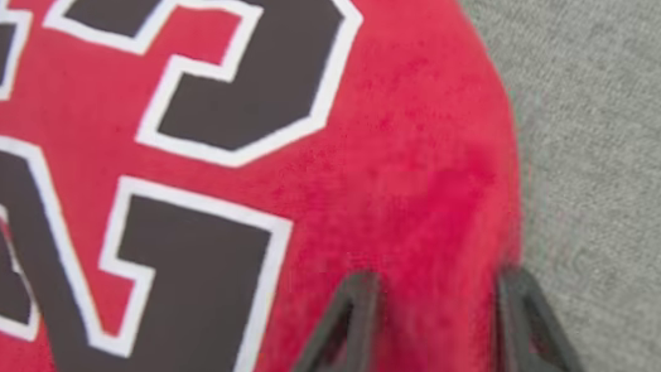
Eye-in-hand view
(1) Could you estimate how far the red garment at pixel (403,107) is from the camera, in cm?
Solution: 10.5cm.
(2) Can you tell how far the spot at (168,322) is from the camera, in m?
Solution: 0.097m from the camera.
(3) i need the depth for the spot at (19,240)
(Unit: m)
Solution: Somewhere near 0.109m.
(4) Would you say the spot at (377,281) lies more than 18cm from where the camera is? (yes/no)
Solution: No.
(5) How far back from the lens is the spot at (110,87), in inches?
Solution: It's about 4.3in away.
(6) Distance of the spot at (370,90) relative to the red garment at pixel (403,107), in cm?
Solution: Just about 0.6cm.
